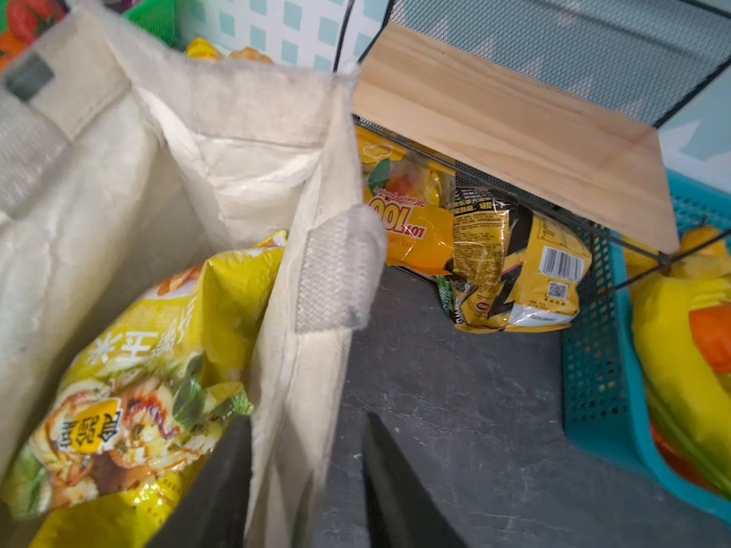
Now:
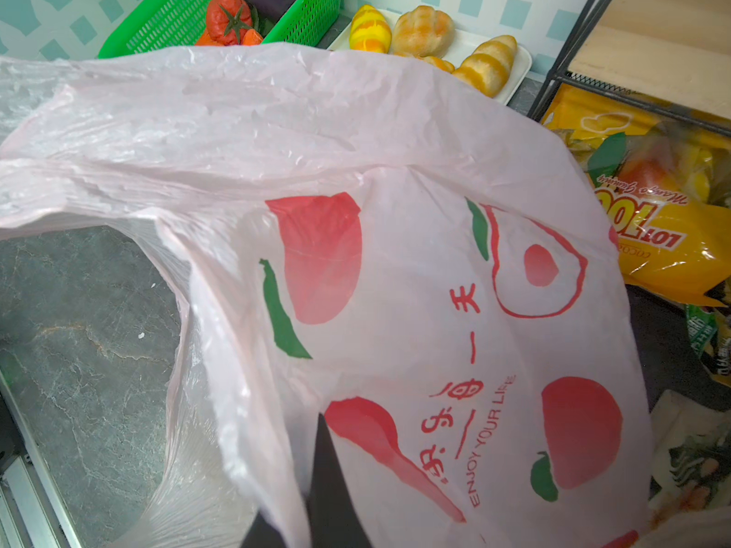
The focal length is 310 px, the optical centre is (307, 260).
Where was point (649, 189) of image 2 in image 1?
[404, 197]
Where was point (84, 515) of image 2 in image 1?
out of view
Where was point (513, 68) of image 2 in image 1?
hidden
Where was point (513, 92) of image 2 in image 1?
hidden
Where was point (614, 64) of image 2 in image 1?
[363, 104]
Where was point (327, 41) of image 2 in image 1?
hidden
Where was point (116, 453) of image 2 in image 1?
out of view
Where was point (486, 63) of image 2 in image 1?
hidden
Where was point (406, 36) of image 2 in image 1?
hidden
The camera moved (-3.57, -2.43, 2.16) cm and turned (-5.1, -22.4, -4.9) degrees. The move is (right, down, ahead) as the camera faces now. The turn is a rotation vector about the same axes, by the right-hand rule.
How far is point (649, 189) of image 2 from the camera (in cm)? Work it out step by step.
In image 1: (404, 197)
Lens distortion: small
Corrected for the turn = (404, 197) rotated by (5.1, 22.4, 4.9) degrees = (579, 165)
Disparity in x = 579 - 649 = -70 px
Pixels from centre = 579 - 307 = 272 px
Depth = (focal length · move right - pixels from centre · move ahead) / disparity = (310 · (-3.57) - 272 · 2.16) / (-70) = (-1106.7 - 587.52) / (-70) = -1694.22 / (-70) = 24.2 cm
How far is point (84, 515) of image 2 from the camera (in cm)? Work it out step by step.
In image 1: out of view, so can't triangulate
Estimated depth ≈ 31.0 cm
